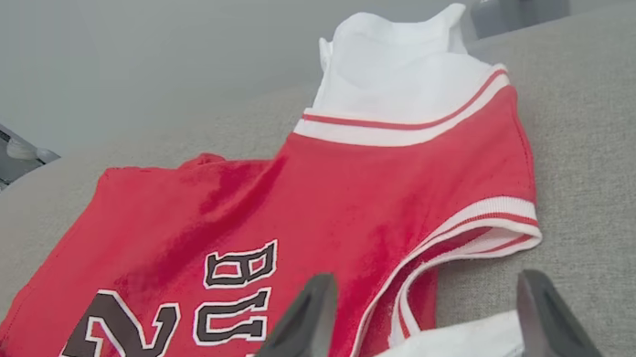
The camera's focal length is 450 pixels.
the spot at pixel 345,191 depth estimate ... 23.7 centimeters
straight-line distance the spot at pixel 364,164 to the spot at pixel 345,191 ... 1.7 centimeters
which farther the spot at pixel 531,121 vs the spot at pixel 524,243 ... The spot at pixel 531,121
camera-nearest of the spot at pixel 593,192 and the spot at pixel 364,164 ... The spot at pixel 593,192
